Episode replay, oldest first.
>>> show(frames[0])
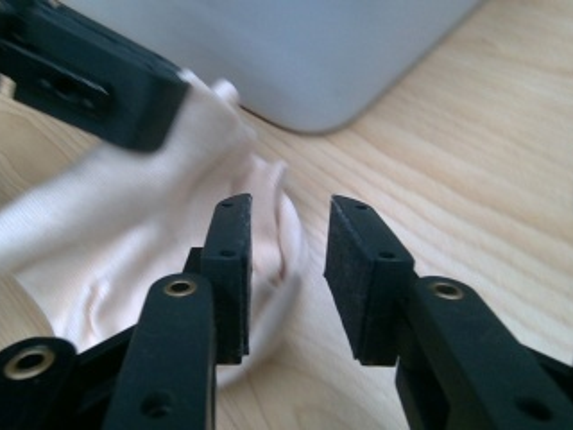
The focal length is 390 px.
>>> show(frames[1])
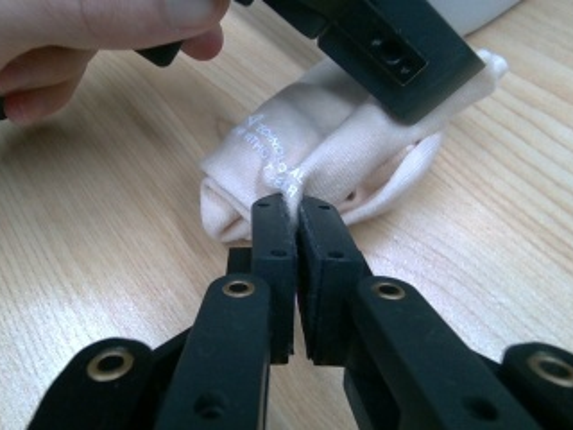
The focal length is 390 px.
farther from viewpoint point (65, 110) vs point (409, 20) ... Point (65, 110)
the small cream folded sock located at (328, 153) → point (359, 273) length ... 37 mm
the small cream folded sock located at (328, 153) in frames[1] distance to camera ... 99 mm
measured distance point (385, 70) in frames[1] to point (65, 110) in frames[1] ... 132 mm
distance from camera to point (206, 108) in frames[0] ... 102 mm
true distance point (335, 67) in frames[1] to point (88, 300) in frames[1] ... 105 mm
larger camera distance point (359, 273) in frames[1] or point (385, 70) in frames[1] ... Point (385, 70) in frames[1]
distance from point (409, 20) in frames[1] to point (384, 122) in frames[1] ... 27 mm
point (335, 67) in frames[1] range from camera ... 118 mm
